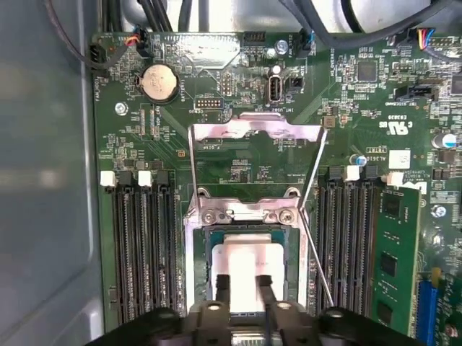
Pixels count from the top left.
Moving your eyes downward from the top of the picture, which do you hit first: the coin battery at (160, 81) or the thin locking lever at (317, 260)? The coin battery.
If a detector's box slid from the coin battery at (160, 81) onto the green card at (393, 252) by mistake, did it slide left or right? Right.
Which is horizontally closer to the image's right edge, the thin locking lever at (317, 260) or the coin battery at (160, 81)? The thin locking lever.
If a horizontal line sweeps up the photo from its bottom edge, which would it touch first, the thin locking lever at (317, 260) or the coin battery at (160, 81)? The thin locking lever.
